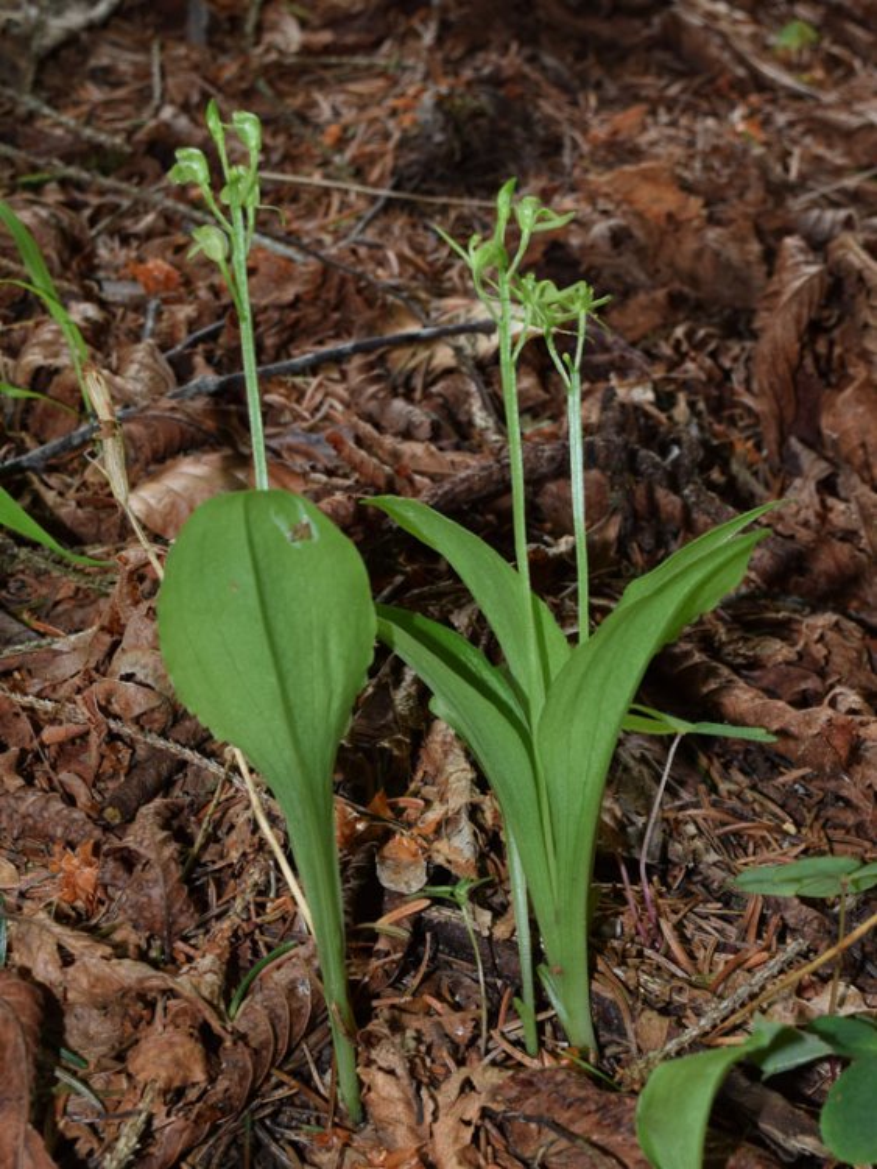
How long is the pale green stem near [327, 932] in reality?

About 53 mm.

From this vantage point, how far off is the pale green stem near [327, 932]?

About 259 mm.

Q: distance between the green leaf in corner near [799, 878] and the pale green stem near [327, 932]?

About 79 mm.

